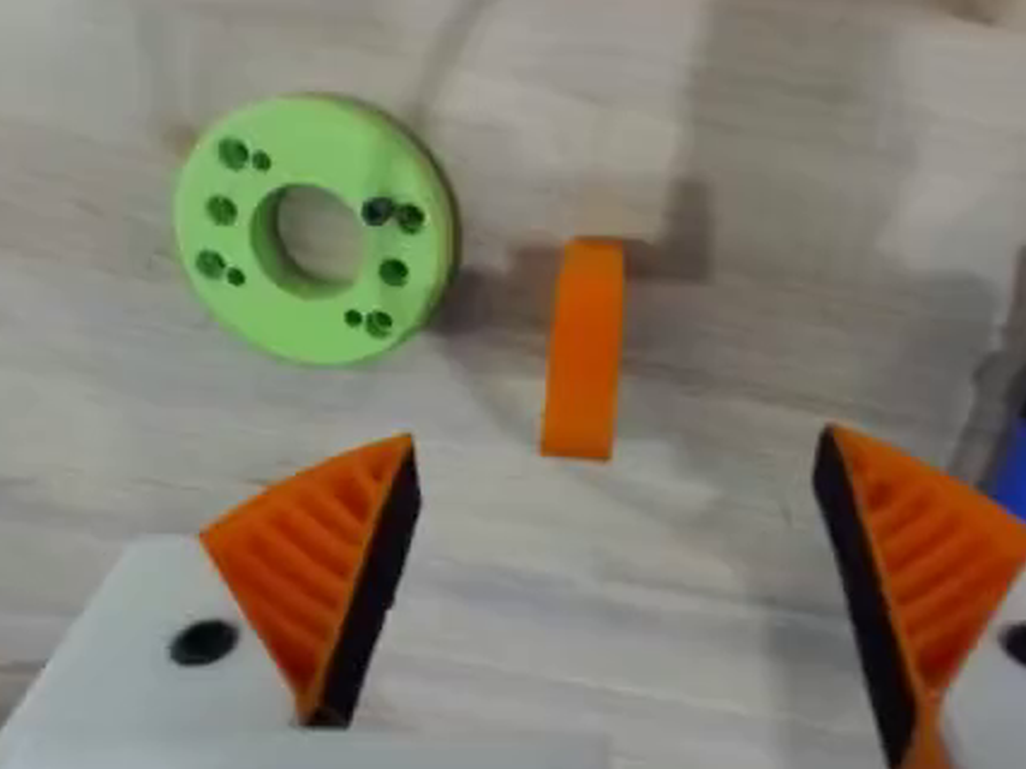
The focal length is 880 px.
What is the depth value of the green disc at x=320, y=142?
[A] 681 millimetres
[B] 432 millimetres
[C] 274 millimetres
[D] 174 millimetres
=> [C]
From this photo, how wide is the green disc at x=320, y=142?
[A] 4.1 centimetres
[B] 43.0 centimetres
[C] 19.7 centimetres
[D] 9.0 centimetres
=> [D]
